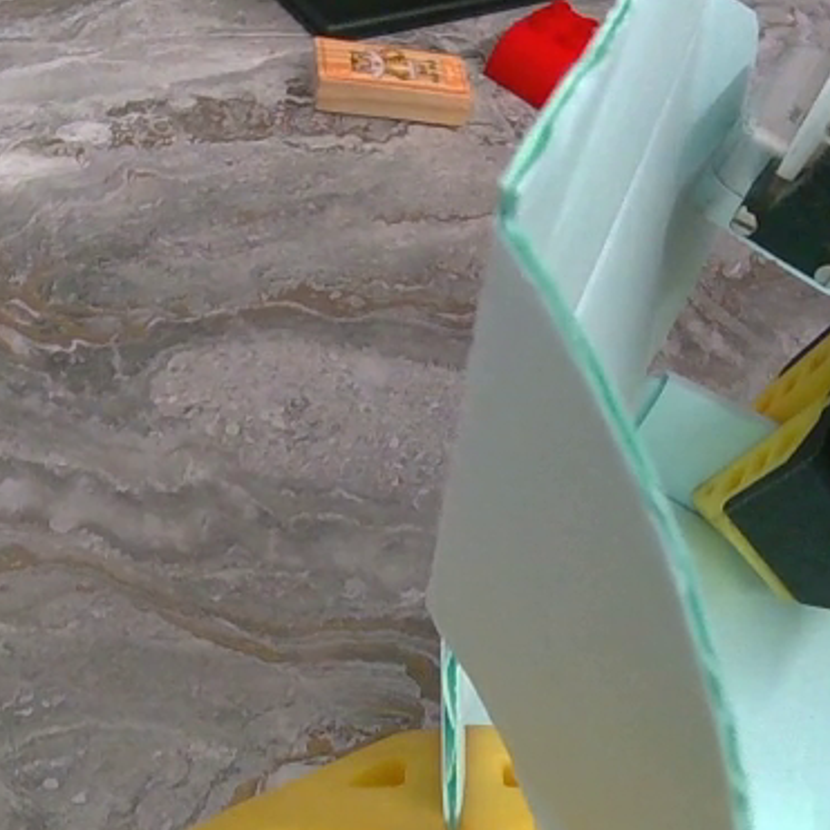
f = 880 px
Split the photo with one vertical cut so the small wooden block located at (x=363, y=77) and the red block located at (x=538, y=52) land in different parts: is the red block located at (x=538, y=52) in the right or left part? right
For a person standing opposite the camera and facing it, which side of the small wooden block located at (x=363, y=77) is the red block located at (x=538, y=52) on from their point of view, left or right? left
